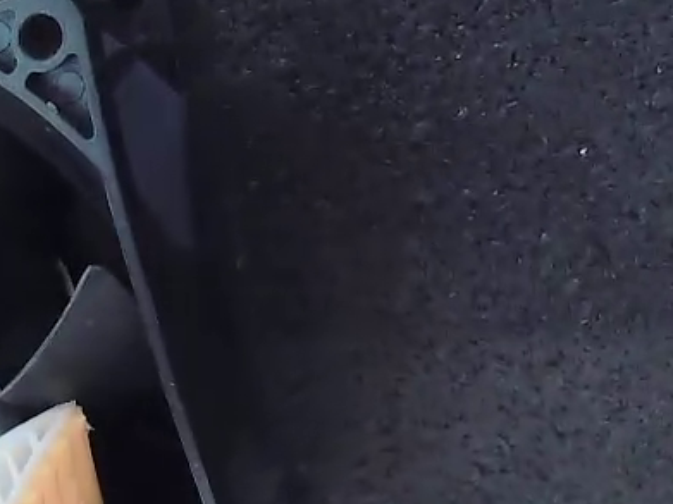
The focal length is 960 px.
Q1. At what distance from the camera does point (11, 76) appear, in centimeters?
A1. Its depth is about 8.4 centimeters.

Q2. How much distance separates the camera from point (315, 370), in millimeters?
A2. I'd estimate 129 millimeters.

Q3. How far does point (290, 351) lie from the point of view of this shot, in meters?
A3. 0.128 meters.

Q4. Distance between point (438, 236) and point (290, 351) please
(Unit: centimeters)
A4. Best guess: 2.6 centimeters.

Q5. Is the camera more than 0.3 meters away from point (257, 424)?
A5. no

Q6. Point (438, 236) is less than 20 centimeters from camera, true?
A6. yes

